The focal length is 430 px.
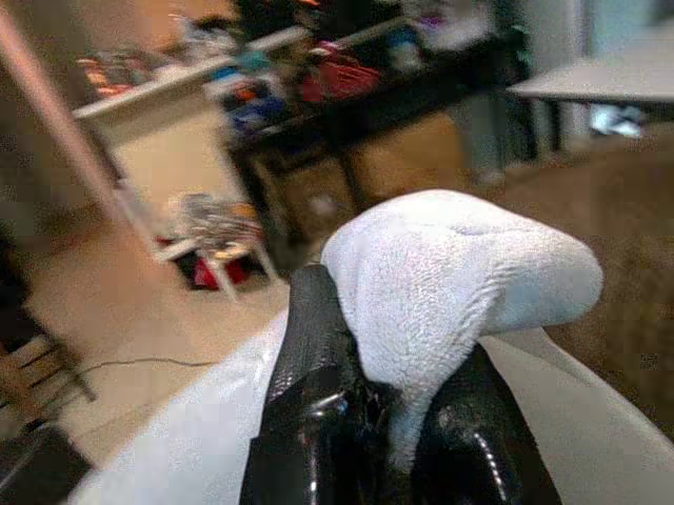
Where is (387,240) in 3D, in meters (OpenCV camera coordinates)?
(0.008, -0.001, 0.070)

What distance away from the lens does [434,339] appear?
59mm

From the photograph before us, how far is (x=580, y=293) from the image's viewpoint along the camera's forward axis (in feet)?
0.22

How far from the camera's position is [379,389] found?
0.205 feet

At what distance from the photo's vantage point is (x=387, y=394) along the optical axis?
2.43 inches

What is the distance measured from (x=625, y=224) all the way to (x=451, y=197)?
22.59 inches

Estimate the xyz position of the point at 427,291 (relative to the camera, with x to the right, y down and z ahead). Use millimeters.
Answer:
(13, 6, 61)

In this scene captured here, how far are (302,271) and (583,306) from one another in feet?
0.18

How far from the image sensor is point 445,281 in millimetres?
61

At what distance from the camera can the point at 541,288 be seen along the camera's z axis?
6.2 cm

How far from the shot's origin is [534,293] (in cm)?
6.2

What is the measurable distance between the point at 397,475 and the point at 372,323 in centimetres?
2.2

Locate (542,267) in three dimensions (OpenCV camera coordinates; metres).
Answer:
(0.030, 0.003, 0.061)

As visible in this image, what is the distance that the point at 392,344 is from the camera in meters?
0.06

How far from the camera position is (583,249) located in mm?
68
